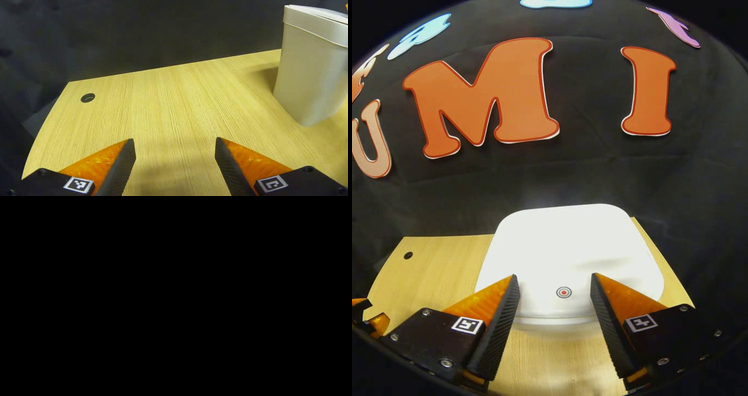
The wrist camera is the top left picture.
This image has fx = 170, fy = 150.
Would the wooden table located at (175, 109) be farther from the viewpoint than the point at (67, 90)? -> No.
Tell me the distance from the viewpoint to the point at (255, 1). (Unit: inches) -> 16.7 in.
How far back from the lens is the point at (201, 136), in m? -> 0.389 m.
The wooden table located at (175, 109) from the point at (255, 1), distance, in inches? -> 18.8 in.
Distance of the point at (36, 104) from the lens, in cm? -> 50.5 cm.
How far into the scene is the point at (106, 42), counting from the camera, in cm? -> 46.8 cm.
